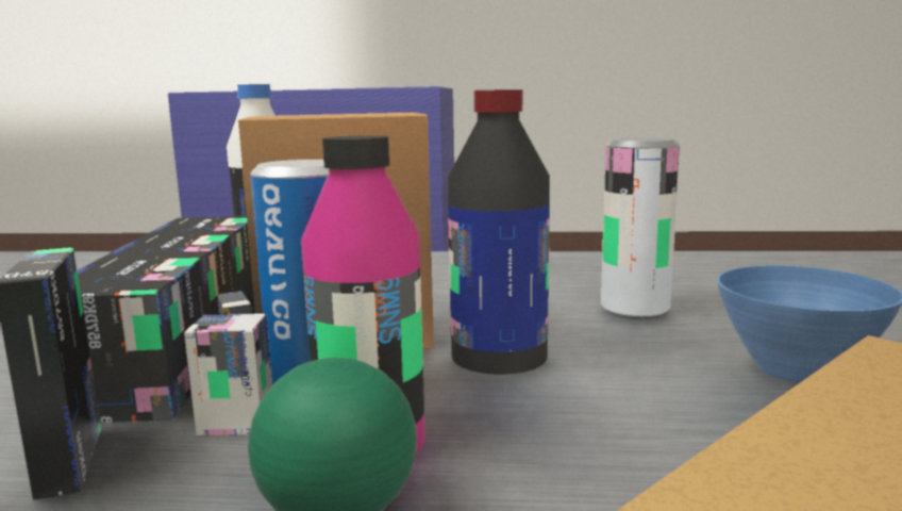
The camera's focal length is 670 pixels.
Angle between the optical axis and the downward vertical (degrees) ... 77
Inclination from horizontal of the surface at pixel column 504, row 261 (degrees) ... 90
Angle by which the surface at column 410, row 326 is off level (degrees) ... 90
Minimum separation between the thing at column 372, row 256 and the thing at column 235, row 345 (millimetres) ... 30
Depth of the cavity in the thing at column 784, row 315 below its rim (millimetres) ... 50
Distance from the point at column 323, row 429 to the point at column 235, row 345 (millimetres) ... 114
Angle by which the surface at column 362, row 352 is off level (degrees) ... 90
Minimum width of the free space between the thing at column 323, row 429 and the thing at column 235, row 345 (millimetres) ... 52
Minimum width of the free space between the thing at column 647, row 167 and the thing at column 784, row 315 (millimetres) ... 62
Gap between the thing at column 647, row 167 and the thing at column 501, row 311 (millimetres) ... 86
